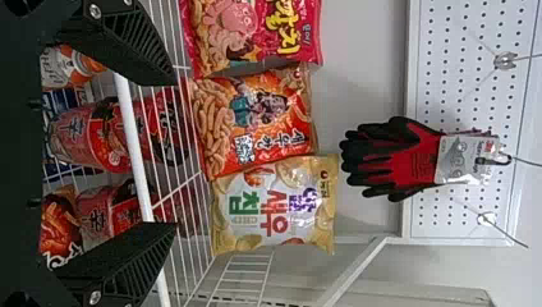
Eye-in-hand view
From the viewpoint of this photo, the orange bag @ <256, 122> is 455 millimeters away.
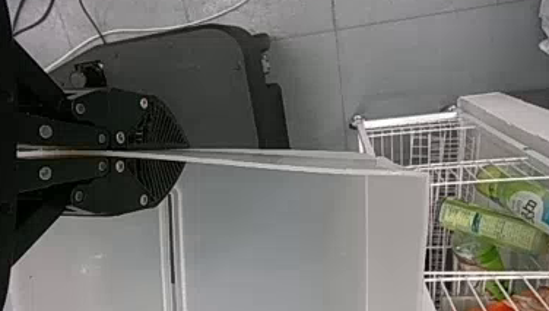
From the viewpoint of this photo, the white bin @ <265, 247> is 225 millimeters away.
